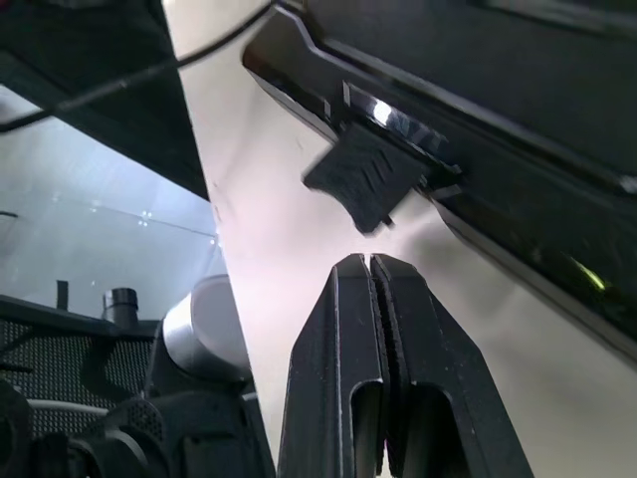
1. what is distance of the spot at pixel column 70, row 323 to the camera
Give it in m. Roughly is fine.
around 0.42m
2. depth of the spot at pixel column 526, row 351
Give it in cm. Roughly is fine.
around 10cm
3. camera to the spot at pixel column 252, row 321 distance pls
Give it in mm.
around 155mm
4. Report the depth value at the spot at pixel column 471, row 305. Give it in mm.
around 107mm
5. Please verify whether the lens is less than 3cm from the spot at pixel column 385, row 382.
no
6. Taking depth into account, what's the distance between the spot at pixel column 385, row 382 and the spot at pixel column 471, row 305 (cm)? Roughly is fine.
around 6cm
